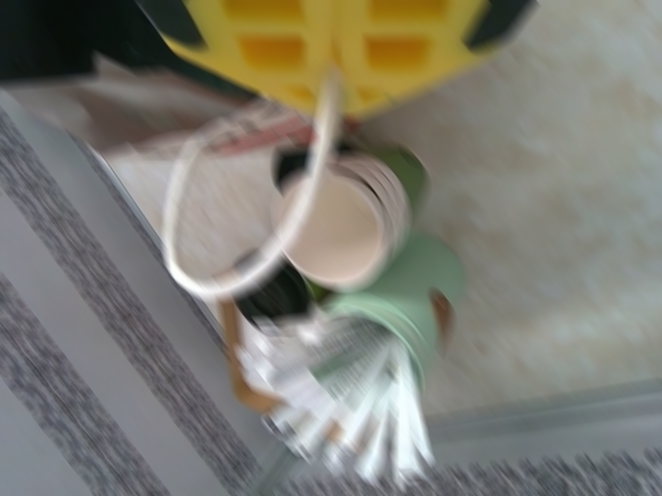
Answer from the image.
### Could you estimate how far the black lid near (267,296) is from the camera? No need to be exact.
It's roughly 0.41 m from the lens.

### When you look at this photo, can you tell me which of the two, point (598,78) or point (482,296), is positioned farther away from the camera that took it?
Point (482,296) is further.

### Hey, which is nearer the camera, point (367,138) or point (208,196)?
Point (367,138) is the nearer one.

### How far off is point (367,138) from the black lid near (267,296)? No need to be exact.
That's roughly 0.19 m.

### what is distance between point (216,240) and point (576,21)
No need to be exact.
Somewhere around 0.47 m.

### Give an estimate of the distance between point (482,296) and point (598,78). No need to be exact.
It's about 0.22 m.

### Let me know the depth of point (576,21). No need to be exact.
0.30 m from the camera.

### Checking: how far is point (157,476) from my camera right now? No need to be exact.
Maybe 0.59 m.

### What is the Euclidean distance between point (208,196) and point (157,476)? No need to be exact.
I'd say 0.40 m.

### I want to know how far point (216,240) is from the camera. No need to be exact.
That's 0.59 m.

